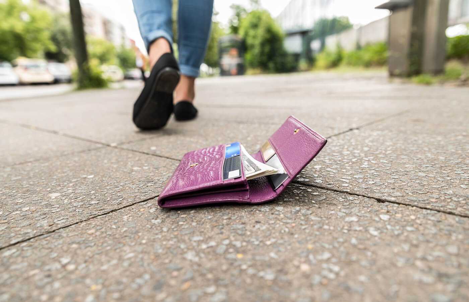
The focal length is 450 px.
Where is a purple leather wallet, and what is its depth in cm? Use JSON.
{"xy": [240, 190], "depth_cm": 50.9}
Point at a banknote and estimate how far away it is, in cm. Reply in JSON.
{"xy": [255, 166], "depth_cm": 53.2}
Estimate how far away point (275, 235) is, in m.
0.452
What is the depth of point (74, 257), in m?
0.436
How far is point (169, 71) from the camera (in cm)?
81.1
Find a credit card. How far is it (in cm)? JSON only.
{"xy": [232, 161], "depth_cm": 54.1}
